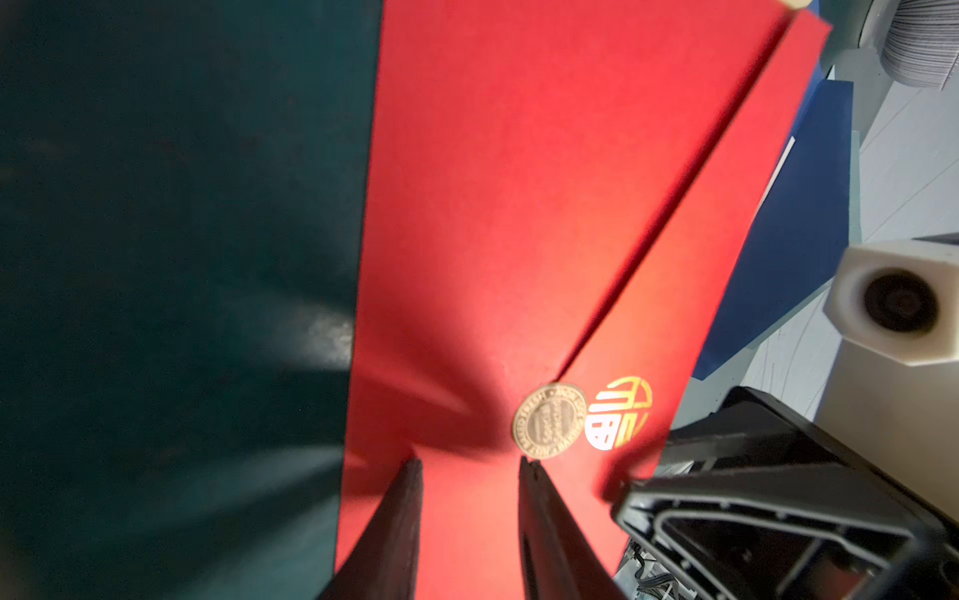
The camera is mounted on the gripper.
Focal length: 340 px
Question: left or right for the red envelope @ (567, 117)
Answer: right

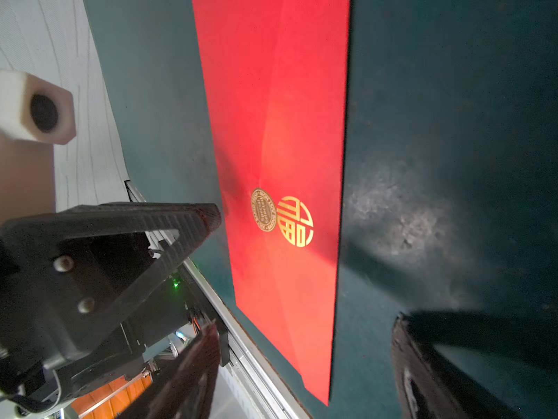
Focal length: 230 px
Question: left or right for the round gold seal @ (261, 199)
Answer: left

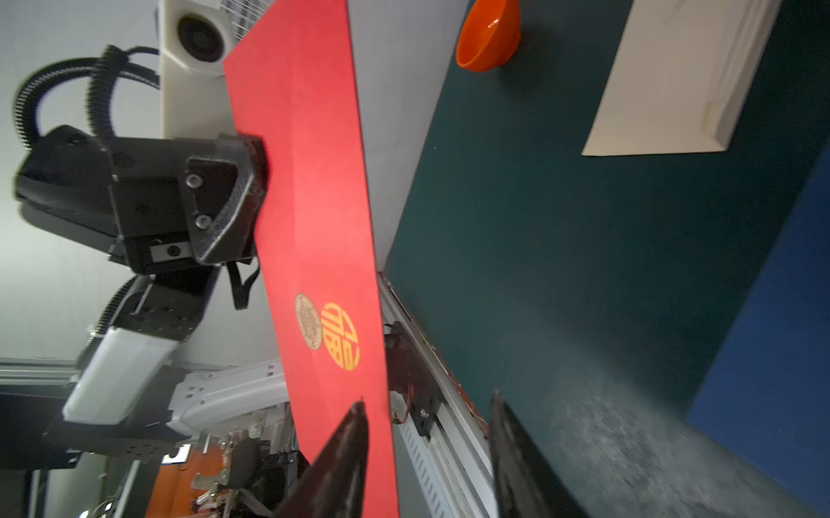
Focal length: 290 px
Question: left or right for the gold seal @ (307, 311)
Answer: left

